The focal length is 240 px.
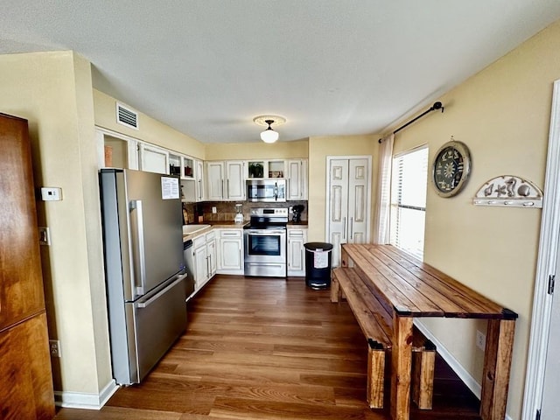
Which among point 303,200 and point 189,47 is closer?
point 189,47

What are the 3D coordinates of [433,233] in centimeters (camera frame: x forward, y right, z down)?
(232, 151, 23)

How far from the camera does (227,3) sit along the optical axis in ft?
3.70

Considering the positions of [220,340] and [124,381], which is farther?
[220,340]

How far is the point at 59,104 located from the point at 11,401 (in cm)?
182

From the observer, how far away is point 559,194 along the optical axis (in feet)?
4.00

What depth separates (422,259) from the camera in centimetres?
259

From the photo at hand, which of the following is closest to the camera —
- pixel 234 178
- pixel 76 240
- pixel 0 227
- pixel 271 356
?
pixel 0 227

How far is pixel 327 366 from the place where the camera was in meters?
2.06

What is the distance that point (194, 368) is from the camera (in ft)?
6.73

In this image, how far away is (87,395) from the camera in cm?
170

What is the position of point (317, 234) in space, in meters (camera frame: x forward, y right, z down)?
(4.05, 0.64, 0.41)

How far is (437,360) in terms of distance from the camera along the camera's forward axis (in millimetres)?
2168

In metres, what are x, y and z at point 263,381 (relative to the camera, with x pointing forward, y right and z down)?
(1.91, -0.13, 1.38)

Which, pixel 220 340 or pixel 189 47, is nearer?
pixel 189 47

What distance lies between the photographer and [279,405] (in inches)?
66.6

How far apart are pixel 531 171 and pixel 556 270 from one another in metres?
0.55

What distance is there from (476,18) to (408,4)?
0.41m

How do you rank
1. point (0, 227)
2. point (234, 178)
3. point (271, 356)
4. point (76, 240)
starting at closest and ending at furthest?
point (0, 227)
point (76, 240)
point (271, 356)
point (234, 178)

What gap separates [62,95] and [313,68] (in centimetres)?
171

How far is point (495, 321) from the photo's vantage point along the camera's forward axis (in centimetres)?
147

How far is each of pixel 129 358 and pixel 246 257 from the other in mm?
2438

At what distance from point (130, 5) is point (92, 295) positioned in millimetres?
1776
